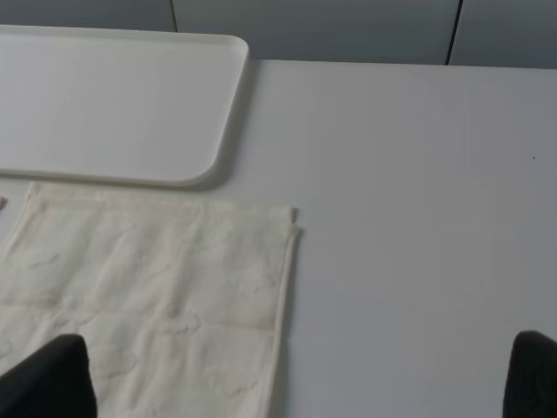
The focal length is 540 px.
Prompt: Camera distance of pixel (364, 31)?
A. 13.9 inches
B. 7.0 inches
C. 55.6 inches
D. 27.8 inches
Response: D

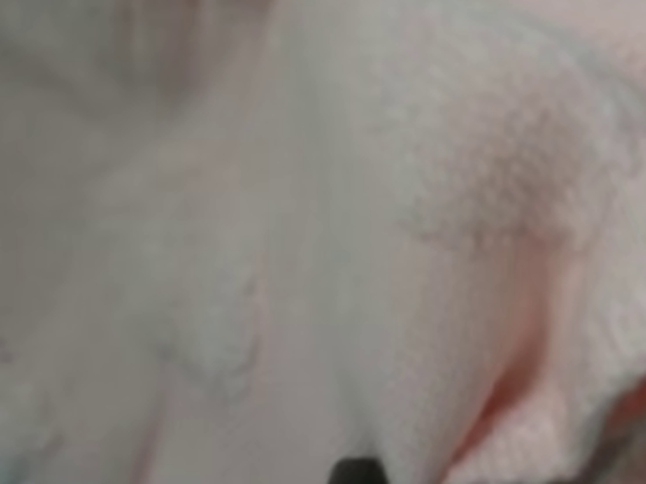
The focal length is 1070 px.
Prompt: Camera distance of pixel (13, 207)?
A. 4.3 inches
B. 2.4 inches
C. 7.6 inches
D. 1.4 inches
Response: C

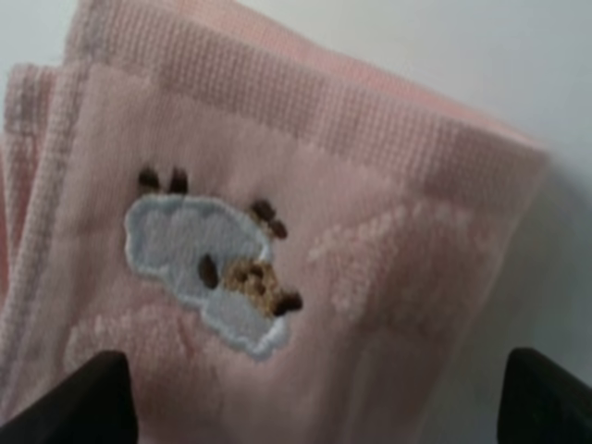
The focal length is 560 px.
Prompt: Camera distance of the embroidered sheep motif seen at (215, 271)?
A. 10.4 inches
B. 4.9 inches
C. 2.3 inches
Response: B

